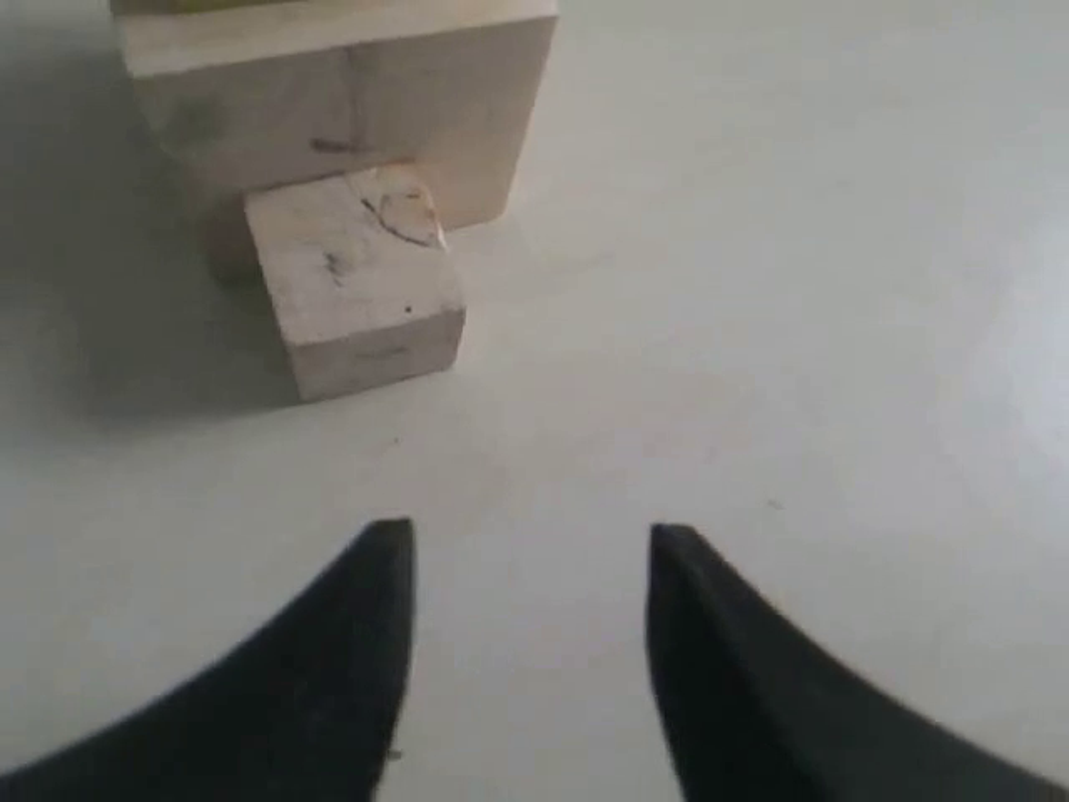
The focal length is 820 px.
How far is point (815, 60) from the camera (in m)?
0.271
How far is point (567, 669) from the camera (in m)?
0.194
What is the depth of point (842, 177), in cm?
25.7
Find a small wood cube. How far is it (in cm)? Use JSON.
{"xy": [361, 279], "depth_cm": 17.7}
